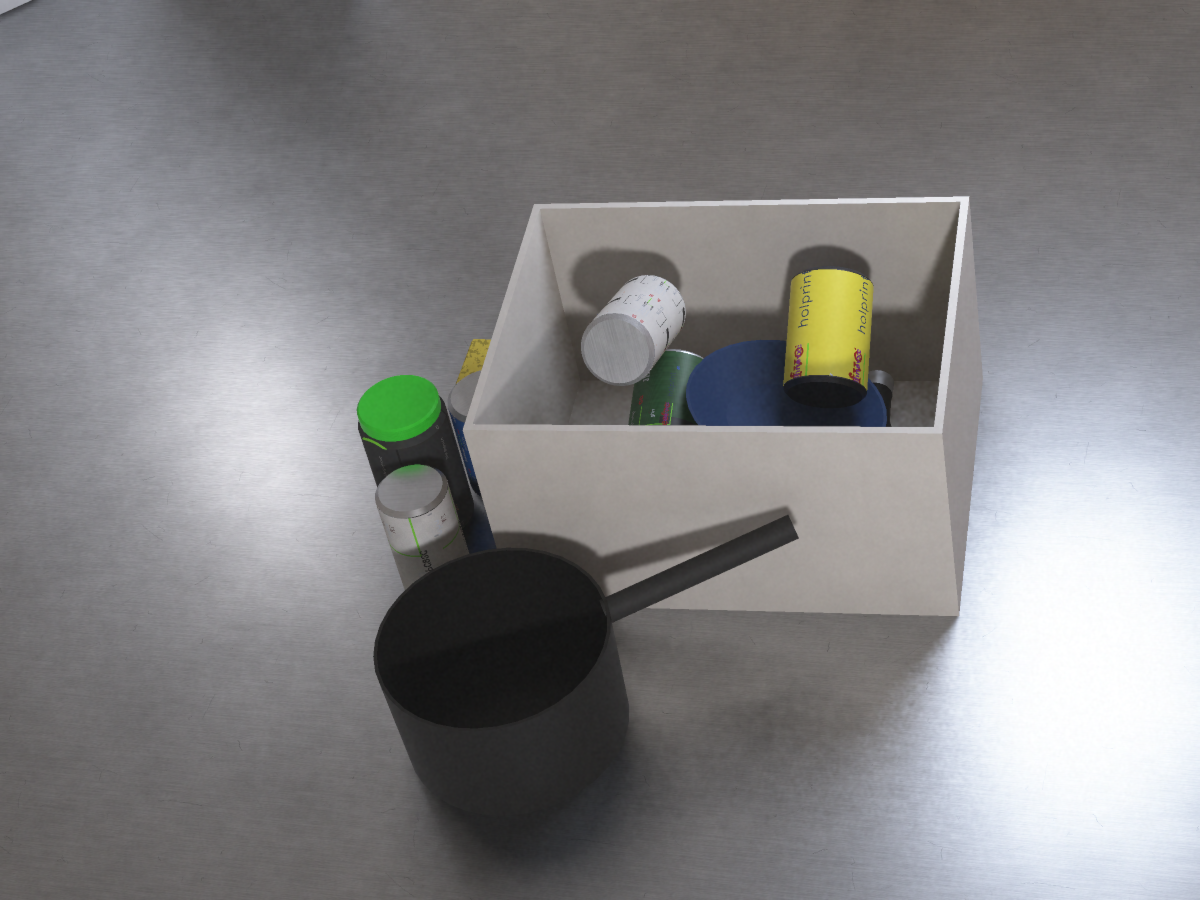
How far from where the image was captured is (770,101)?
2601 millimetres

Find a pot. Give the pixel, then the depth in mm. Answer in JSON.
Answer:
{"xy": [518, 665], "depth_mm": 2061}

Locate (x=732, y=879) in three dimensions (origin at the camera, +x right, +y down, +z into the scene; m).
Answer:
(0.105, 0.341, 1.866)

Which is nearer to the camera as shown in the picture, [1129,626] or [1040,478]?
[1129,626]

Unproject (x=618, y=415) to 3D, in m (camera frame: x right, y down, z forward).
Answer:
(0.018, -0.033, 2.272)

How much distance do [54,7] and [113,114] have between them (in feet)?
0.934

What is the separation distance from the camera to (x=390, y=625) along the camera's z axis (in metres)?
1.982

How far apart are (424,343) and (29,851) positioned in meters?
0.675

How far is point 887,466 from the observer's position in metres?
1.909

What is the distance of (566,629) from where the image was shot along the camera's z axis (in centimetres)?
205.8

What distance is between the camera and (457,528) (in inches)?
82.65

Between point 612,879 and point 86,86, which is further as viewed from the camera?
point 86,86

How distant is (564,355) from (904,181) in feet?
1.474

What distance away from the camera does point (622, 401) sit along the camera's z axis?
2286mm

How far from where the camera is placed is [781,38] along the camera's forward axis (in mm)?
2684

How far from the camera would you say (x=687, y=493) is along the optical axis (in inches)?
77.76

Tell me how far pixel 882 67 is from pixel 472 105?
468mm
